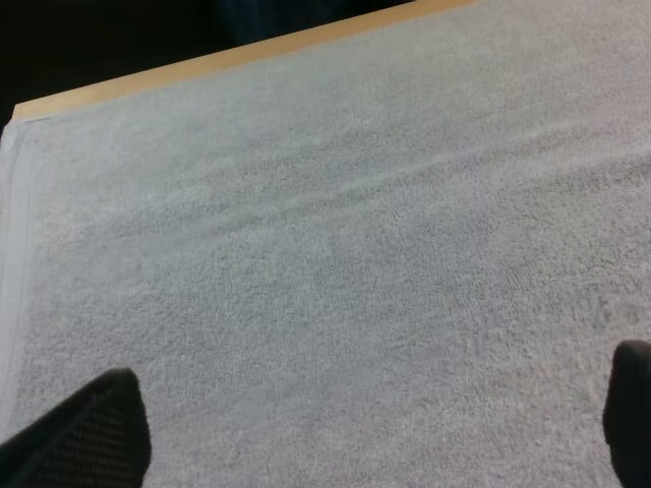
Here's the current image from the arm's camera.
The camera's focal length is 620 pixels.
Input: does the spot at pixel [142, 174] sit further than 400 mm away from the lens
Output: Yes
Input: Determine whether the spot at pixel [403, 321] is located at a distance greater than 590 mm from the camera.
Output: No
Input: Depth to the spot at pixel [155, 254], please. In millimetres, please. A rough figure will do.
Output: About 447 mm
Input: What's the range from the camera to the spot at pixel [399, 82]? In millimetres, please. A rough figure will do.
Output: About 529 mm
Input: What's the distance from my viewpoint to the spot at pixel [383, 40]? In millimetres, please. A rough figure will do.
Output: About 571 mm
Input: depth of the spot at pixel [338, 441]
In millimetres, please. A rough figure will do.
Output: About 330 mm
